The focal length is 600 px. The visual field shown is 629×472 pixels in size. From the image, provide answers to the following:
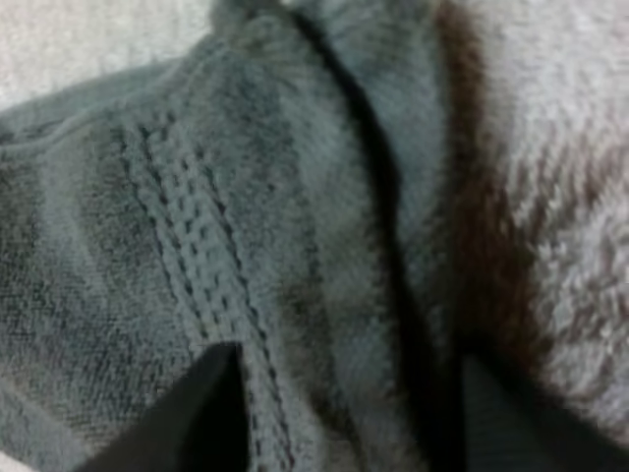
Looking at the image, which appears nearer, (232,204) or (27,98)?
(232,204)

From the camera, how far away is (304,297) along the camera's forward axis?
12.7cm

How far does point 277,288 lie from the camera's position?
13.1 centimetres

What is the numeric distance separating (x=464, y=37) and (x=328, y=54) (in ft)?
0.095

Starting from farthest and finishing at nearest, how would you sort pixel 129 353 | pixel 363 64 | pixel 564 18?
pixel 129 353
pixel 363 64
pixel 564 18

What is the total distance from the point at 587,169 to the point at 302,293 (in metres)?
0.063

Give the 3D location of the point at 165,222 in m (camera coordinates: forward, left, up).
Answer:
(0.147, 0.038, 0.005)

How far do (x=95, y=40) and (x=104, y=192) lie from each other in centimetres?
3.8

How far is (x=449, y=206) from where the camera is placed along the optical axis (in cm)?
10.5

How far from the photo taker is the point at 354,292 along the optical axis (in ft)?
0.385

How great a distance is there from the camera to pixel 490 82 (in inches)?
3.58

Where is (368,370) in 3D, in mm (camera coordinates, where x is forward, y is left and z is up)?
(119, -9, -25)

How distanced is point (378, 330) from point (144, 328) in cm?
7.7

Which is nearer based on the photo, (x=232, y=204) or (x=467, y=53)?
(x=467, y=53)

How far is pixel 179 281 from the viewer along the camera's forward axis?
0.491ft

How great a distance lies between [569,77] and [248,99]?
6.4 centimetres

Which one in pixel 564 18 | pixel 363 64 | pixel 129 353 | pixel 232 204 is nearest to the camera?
pixel 564 18

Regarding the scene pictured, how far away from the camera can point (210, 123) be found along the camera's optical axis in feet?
0.425

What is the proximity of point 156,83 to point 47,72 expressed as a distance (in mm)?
50

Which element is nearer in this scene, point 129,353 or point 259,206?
point 259,206

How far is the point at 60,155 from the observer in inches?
6.45

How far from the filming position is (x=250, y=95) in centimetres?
12.3

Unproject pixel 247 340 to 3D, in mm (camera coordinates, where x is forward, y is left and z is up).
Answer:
(140, 17, -22)
